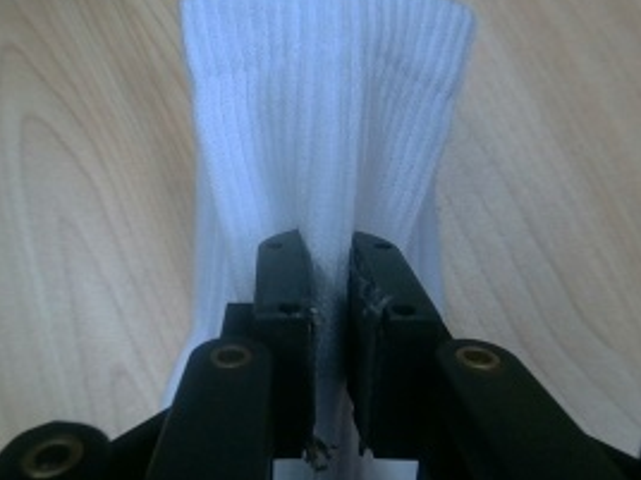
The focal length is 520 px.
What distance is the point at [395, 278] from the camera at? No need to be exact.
Approximately 3 inches.
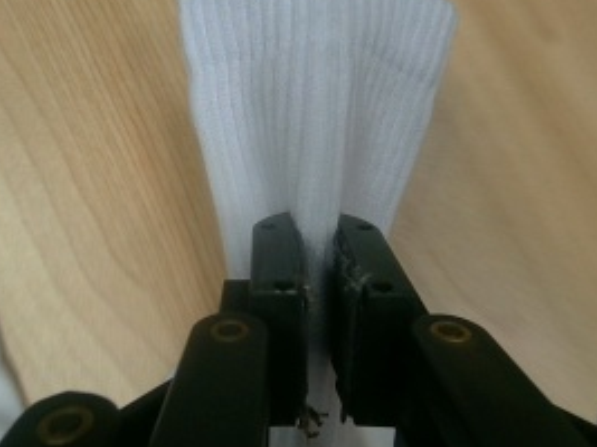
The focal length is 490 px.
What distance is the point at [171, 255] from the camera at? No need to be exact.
Approximately 6 inches.
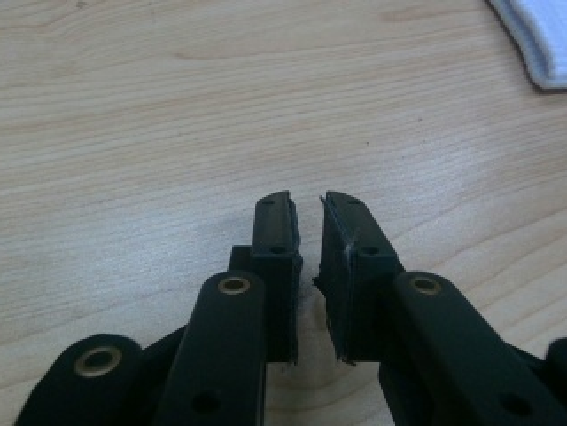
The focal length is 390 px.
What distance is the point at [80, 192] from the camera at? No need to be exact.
Approximately 5 inches.
